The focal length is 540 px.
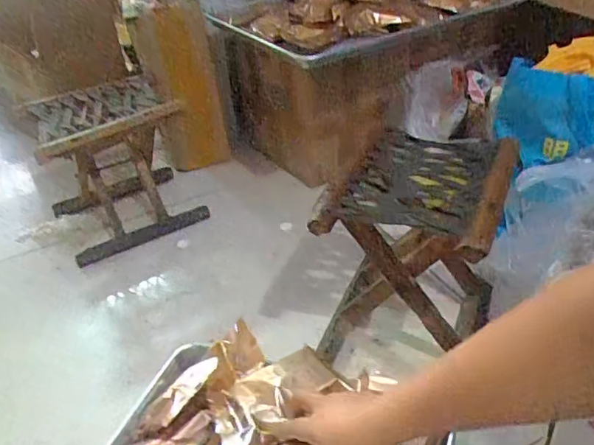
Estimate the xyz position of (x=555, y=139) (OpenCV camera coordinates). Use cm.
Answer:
(39.9, -12.8, 83.5)

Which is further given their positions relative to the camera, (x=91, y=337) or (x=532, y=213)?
(x=91, y=337)

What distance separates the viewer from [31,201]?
48.52 inches

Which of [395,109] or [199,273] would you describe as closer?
[199,273]

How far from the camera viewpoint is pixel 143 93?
43.18 inches

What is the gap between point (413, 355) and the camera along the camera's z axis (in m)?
0.814

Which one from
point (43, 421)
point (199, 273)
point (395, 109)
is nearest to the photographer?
point (43, 421)

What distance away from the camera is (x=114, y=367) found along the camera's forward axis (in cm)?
84.6

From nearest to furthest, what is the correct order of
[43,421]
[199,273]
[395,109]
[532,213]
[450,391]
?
1. [450,391]
2. [532,213]
3. [43,421]
4. [199,273]
5. [395,109]

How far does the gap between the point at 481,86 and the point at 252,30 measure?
556mm

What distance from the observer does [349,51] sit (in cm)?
100.5

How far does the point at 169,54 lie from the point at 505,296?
0.863 metres

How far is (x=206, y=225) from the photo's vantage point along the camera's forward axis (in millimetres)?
1122

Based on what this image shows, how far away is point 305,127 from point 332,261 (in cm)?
39.7

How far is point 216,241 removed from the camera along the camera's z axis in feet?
3.532

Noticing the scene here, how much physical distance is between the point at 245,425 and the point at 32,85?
3.770ft

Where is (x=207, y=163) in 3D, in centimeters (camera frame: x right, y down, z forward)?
(-21.0, -13.8, 126.9)

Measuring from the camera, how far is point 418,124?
45.15 inches

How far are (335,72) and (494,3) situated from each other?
1.400ft

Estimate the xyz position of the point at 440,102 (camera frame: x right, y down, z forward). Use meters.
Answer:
(0.291, -0.244, 1.099)

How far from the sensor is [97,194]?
1.144 meters

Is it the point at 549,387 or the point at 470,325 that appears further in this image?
the point at 470,325

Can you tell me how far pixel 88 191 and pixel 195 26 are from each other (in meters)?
0.419
